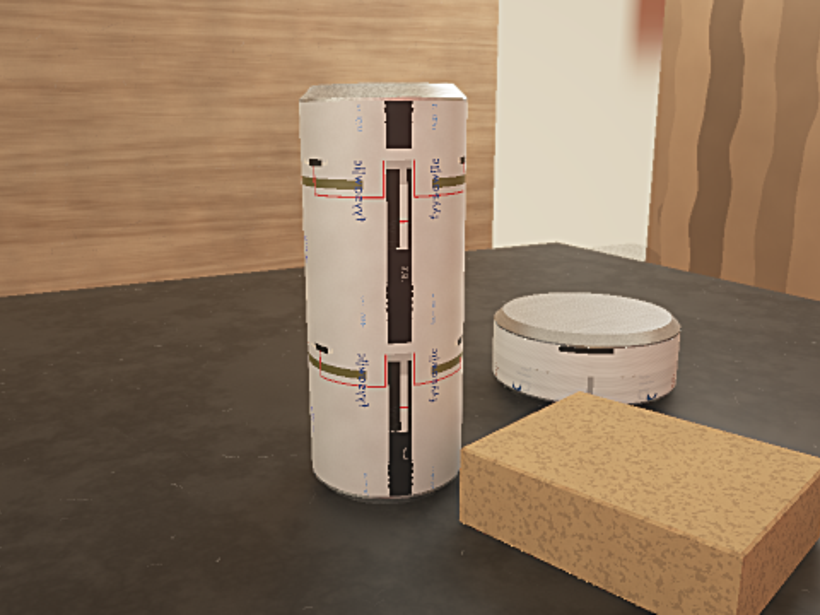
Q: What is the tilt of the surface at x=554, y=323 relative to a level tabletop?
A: about 2°
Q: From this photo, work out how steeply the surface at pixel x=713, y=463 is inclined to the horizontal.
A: about 0°
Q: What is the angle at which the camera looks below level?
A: about 14°
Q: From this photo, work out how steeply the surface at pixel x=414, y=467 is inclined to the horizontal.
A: about 90°
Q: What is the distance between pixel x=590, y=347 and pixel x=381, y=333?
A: about 12.0 cm
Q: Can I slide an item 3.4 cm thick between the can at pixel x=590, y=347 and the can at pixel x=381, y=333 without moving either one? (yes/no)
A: yes
